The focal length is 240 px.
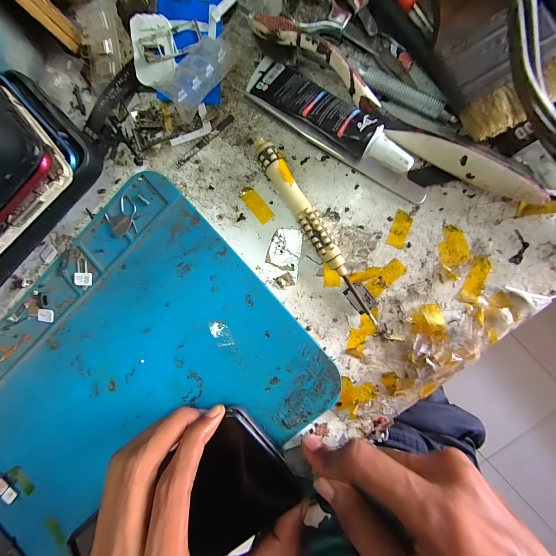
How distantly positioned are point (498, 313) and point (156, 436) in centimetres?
20.3

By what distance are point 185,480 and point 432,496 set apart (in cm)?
11.4

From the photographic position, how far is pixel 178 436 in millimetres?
136

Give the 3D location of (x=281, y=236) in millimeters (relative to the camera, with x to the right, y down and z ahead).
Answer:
(2, -27, 154)

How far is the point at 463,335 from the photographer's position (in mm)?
141

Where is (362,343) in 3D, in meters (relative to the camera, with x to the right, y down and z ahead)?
(0.053, 0.041, 0.150)

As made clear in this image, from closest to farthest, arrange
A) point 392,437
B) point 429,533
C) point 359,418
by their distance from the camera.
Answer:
1. point 429,533
2. point 359,418
3. point 392,437

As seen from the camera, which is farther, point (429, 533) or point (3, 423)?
point (3, 423)

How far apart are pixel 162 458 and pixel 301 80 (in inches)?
8.71

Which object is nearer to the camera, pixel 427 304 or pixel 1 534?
pixel 427 304

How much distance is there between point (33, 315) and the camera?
0.584ft

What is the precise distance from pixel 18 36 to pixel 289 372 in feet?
0.860

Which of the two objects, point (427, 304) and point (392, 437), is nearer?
point (427, 304)

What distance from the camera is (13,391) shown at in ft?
0.612

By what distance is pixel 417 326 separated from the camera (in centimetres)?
14.5

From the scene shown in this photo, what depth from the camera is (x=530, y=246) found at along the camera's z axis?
5.39 inches

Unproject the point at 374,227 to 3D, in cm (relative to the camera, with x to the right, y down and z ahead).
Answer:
(5.8, -3.1, 14.7)

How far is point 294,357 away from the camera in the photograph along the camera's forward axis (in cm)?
15.5

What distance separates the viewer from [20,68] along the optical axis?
153mm

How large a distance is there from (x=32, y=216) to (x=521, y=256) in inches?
11.08

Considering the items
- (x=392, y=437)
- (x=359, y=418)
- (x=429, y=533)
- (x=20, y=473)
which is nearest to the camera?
(x=429, y=533)

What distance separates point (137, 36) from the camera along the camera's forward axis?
14.6 cm

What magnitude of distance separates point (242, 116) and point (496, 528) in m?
0.244
